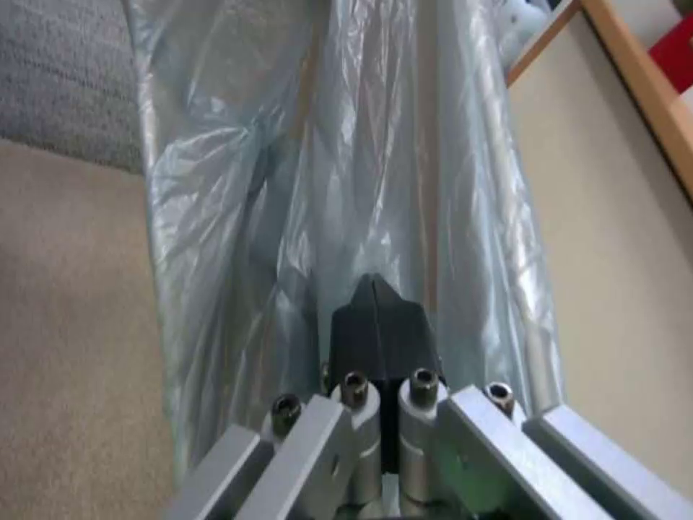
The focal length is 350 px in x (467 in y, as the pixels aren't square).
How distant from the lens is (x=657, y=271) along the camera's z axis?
0.922 ft

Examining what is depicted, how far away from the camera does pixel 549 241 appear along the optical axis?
14.29 inches

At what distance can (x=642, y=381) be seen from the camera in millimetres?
283

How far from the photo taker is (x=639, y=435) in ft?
0.927

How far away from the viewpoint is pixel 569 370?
0.334m

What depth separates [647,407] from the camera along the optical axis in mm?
280

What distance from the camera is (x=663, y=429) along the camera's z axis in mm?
271

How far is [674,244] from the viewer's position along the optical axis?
274 millimetres

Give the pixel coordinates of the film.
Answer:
[325,144]
